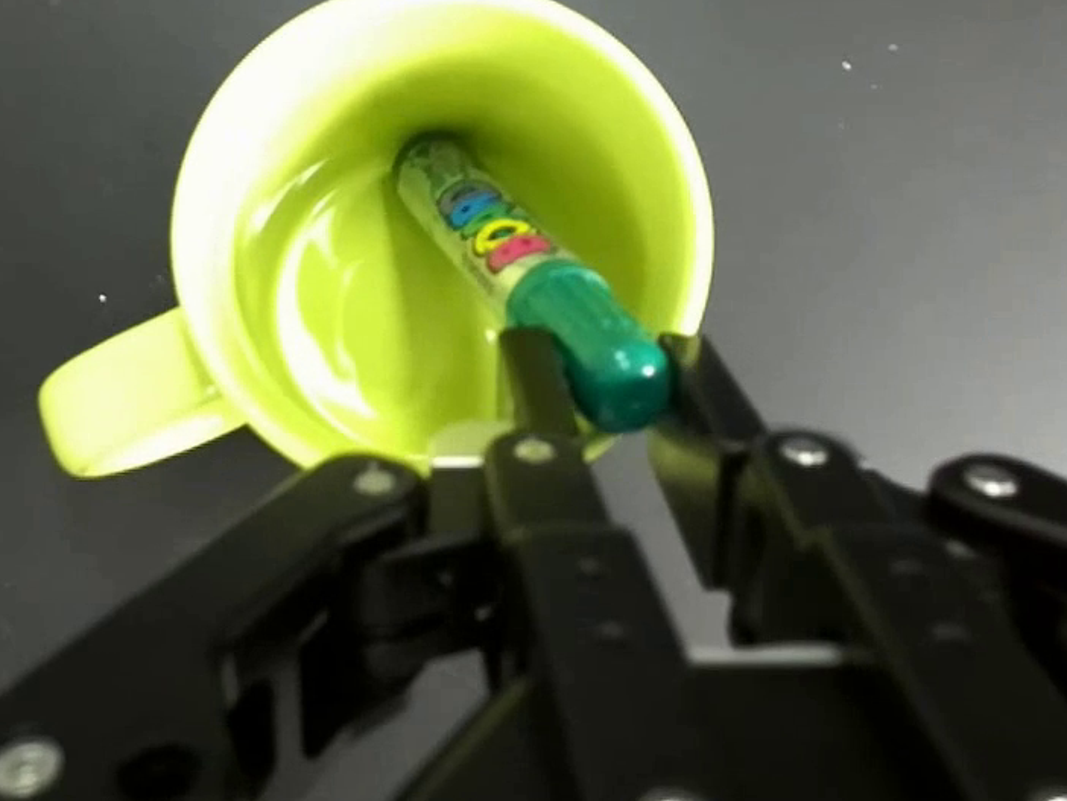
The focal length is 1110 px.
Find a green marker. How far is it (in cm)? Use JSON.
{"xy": [596, 322], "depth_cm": 16.3}
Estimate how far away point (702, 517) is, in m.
0.14
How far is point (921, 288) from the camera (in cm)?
27.4
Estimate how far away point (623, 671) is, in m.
0.09
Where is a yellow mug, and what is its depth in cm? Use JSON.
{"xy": [329, 53], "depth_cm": 20.0}
